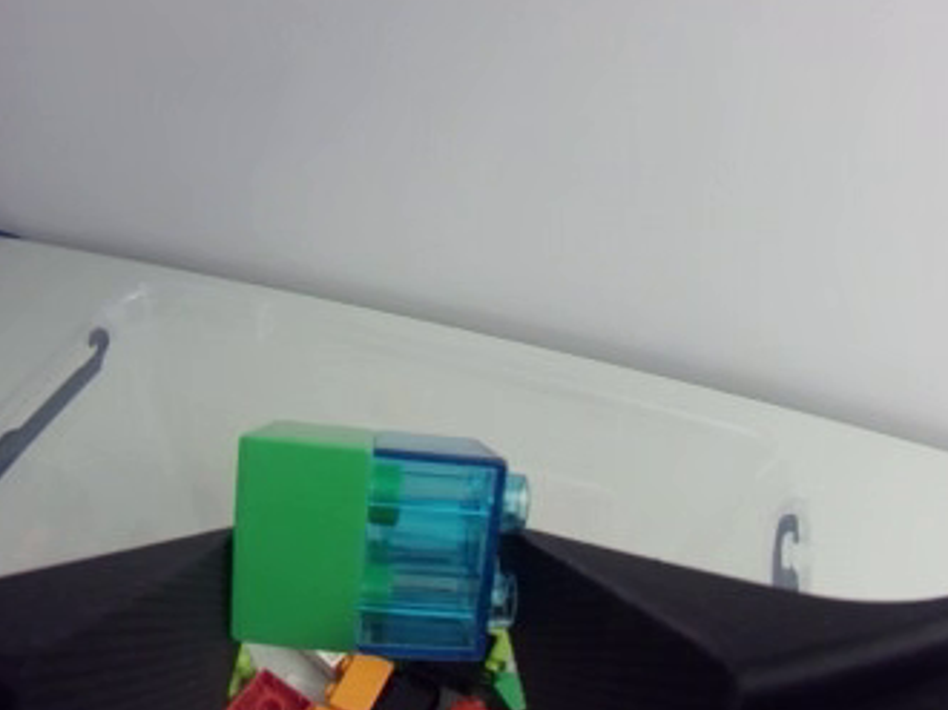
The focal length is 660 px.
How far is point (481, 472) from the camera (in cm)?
11.1
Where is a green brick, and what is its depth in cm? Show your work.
Pixel: (303, 541)
Edges: (238, 530), (364, 540)
Apparent span = √((364 - 238)² + (540 - 530)²) = 126 px
Physical span ≈ 2.1 cm
Distance = focal length × physical span / apparent span = 660 × 2.1 / 126 = 11.0 cm
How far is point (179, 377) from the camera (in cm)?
28.9
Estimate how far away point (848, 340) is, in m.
0.420
